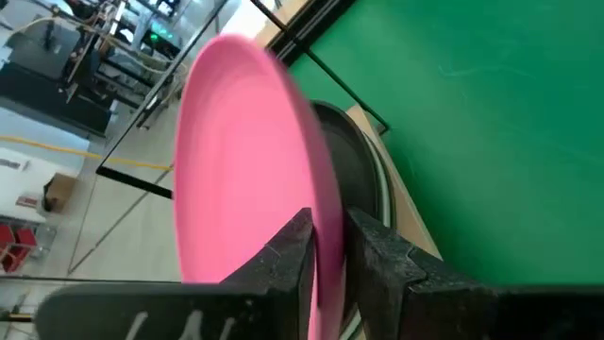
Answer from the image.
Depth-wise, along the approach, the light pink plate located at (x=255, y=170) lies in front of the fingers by 79 mm.
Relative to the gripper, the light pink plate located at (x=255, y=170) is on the left.
